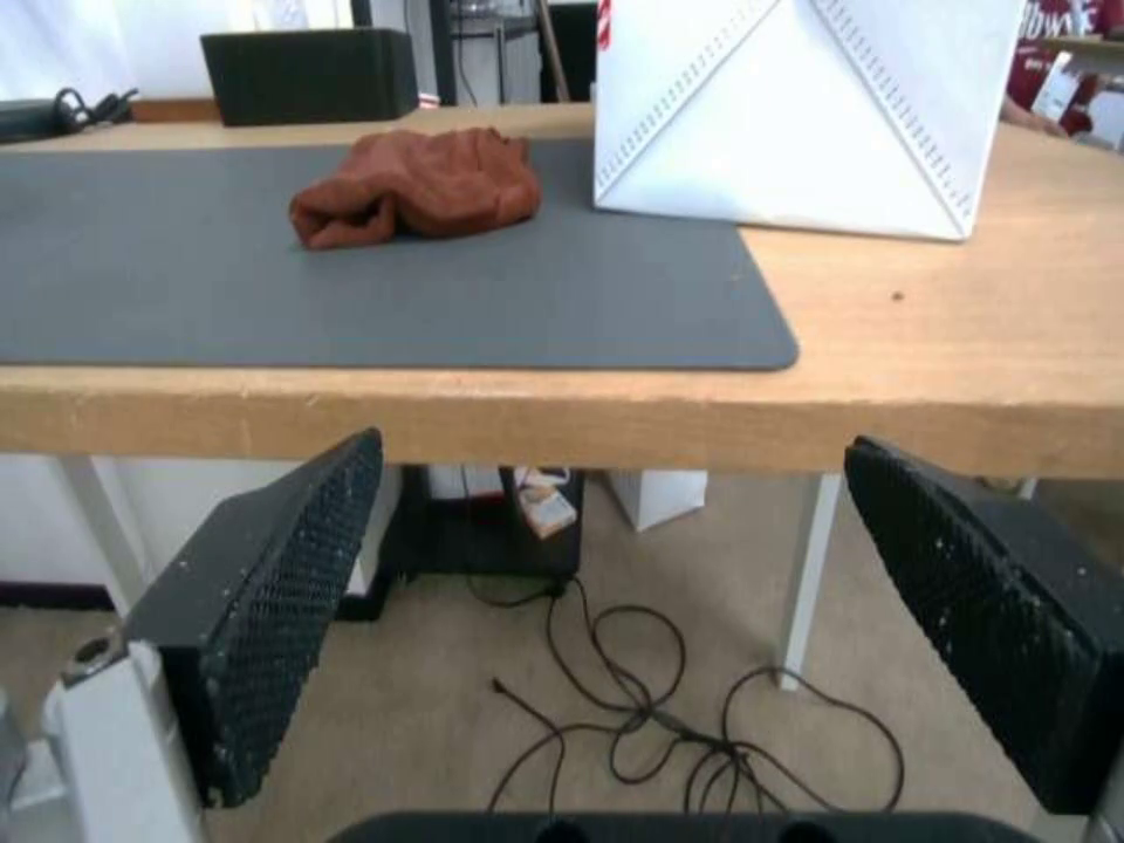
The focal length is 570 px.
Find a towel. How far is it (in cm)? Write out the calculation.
Location: (417, 185)
Endpoints: (295, 195), (536, 172)
Apparent span = sqrt((536 - 295)**2 + (195 - 172)**2) = 242 px
Real span ~ 13.4 cm
Distance = focal length * real span / apparent span = 570 * 13.4 / 242 = 31.6 cm
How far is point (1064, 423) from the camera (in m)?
0.18
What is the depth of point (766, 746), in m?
0.95
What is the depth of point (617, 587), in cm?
121.5
